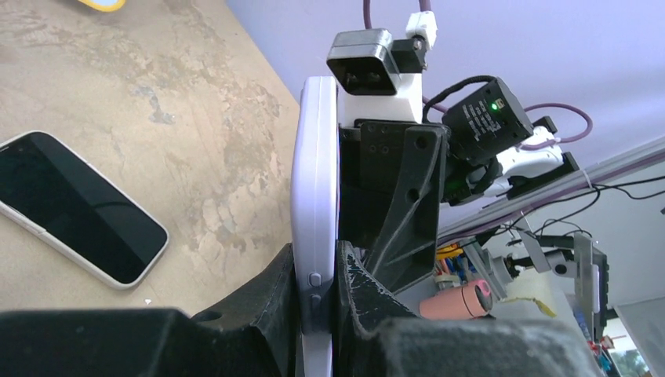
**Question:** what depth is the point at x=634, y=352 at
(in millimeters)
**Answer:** Approximately 2397 mm.

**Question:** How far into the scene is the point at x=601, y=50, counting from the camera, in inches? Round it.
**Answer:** Maybe 23 in.

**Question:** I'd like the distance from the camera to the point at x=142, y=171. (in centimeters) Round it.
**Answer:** 37 cm from the camera.

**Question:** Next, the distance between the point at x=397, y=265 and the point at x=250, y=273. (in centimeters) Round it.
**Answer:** Close to 27 cm.

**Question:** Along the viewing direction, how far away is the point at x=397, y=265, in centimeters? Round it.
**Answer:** That's 21 cm.

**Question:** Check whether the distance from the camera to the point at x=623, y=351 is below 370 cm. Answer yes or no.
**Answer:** yes

